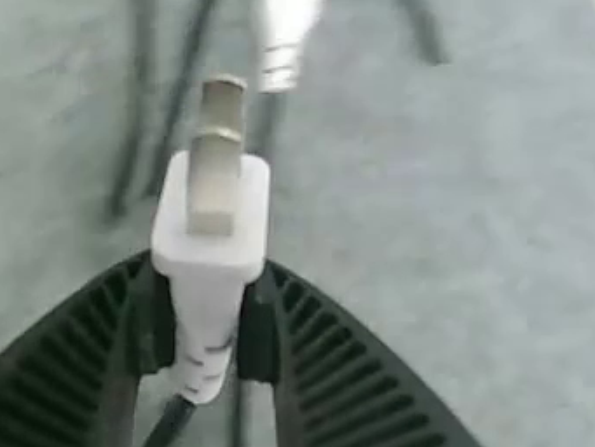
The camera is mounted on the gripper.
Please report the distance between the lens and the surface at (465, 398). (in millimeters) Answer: about 352 millimeters
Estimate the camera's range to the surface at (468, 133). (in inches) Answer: about 13.8 inches
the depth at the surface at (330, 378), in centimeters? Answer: about 10.5 centimeters
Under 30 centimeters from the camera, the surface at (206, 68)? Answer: yes
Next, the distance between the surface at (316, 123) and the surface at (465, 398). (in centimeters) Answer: about 14.5 centimeters
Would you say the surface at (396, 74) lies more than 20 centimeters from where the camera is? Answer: yes
